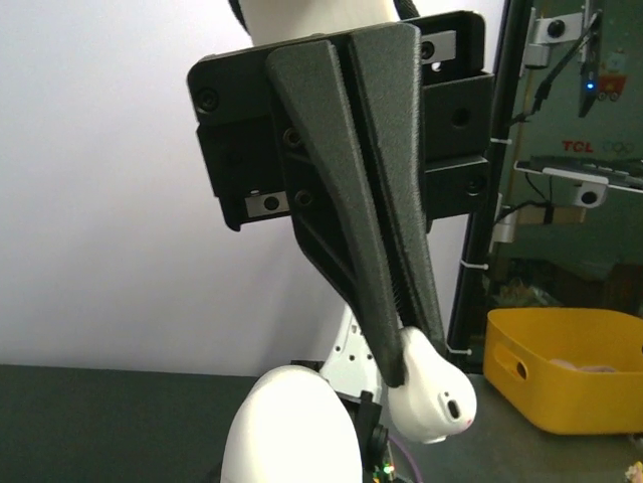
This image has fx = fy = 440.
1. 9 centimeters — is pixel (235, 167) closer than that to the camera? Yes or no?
No
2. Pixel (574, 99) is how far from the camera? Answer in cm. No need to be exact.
249 centimeters
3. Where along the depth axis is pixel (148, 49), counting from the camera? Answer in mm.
643 millimeters
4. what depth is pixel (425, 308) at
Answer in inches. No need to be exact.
4 inches
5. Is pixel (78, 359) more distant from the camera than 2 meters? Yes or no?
No
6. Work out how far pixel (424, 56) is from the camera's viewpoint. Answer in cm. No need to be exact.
15 centimeters
